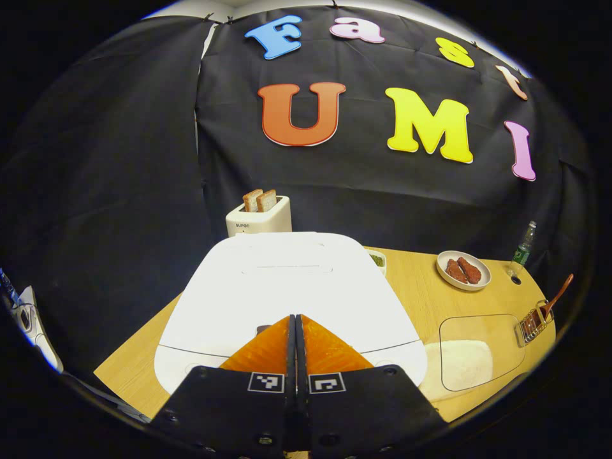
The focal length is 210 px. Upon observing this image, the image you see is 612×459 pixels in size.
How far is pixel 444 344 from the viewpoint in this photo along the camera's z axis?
0.24 metres

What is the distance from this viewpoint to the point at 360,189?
2.113 ft

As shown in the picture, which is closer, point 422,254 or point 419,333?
point 419,333

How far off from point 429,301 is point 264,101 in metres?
0.82

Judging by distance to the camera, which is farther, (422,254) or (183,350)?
(422,254)

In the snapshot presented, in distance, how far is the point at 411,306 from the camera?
0.36m

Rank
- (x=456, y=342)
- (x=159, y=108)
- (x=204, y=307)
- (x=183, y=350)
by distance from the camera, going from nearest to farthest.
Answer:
(x=183, y=350) < (x=204, y=307) < (x=456, y=342) < (x=159, y=108)

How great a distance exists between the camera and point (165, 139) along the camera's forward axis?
0.51 meters

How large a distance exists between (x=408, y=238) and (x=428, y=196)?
0.19 metres

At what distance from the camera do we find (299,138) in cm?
60.5

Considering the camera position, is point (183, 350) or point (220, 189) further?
point (220, 189)

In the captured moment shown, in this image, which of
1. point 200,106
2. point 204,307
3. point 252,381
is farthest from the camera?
point 200,106

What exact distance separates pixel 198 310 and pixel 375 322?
165mm

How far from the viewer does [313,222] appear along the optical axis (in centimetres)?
71.9

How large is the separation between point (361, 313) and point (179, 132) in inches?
30.87

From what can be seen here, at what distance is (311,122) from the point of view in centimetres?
57.9

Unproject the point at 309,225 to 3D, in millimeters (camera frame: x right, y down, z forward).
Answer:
(13, -17, 726)

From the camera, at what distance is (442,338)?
0.26 meters

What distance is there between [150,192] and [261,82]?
1.889ft

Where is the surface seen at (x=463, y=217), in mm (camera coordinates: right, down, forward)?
(576, -53, 579)

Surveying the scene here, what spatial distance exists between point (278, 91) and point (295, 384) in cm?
78.4

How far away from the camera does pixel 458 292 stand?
0.38 m

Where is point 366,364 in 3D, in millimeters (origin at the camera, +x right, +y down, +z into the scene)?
(31, 77, 78)
